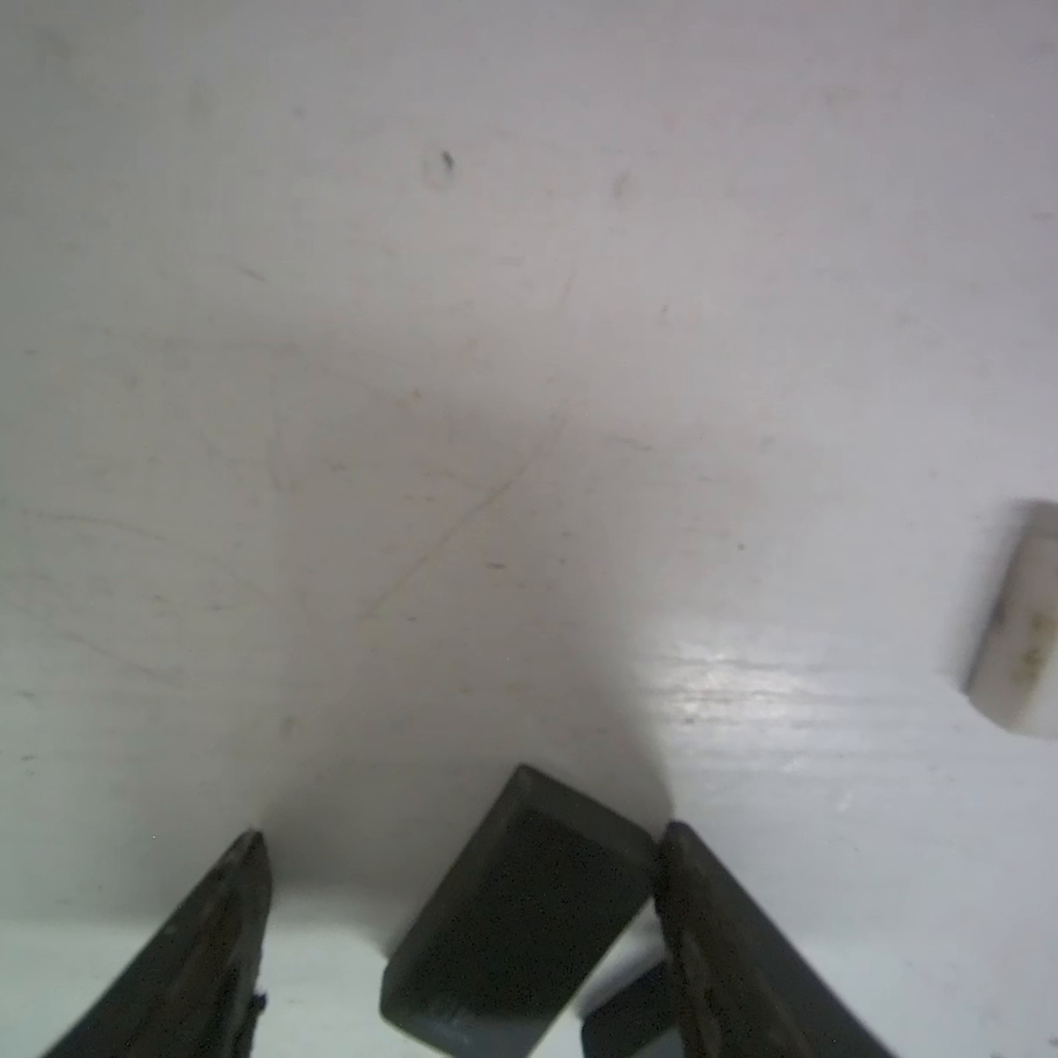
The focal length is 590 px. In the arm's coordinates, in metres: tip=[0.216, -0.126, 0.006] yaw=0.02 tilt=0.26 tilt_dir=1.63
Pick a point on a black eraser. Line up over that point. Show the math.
Black eraser: pixel (543, 890)
Spot straight below the gripper: (467, 858)
Offset right in the picture: about 0.011 m
Offset up in the picture: about 0.001 m
Picture right, in the arm's axes = (cos(yaw), sin(yaw)) = (cos(0.02), sin(0.02)) = (1.000, 0.020)
Picture up, in the arm's axes = (-sin(yaw), cos(yaw)) = (-0.020, 1.000)
Move = offset right * picture right + offset up * picture up = 0.011 * (1.000, 0.020) + 0.001 * (-0.020, 1.000) = (0.011, 0.001) m
Goal = tip + move = (0.216, -0.126) + (0.011, 0.001) = (0.227, -0.125) m
Length of the move = sqrt(0.011^2 + 0.001^2) = 0.011 m
Already lined up (within 0.02 m)? 0.011 < 0.02, so yes
